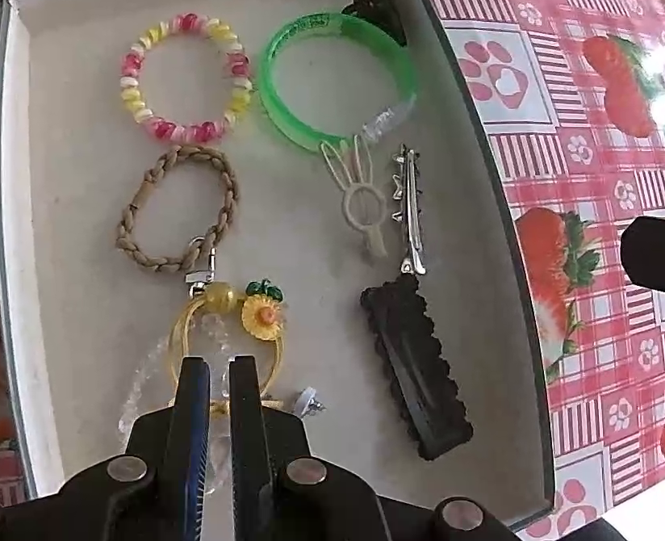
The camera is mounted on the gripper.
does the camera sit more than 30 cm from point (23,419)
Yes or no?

No

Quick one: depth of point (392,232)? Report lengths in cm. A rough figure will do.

Point (392,232) sits about 22 cm away.

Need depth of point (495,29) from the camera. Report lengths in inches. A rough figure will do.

Roughly 10 in.

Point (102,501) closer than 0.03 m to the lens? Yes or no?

No

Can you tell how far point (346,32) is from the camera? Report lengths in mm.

It's roughly 235 mm from the lens.

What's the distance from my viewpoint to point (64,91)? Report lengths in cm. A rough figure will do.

It's about 21 cm away.

